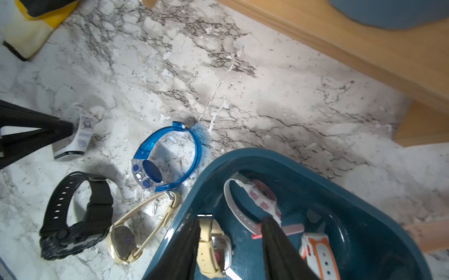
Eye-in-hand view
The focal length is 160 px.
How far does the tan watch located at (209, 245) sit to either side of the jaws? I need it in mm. left: 13 mm
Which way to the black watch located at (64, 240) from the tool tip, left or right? left
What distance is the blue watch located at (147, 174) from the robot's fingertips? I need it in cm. 11.0 cm
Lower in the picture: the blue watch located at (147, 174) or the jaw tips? the jaw tips
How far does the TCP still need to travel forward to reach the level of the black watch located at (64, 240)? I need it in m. 0.030 m
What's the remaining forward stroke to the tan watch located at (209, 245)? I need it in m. 0.015 m
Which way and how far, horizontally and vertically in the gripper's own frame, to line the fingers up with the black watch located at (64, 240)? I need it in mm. left: 155 mm / down: 61 mm
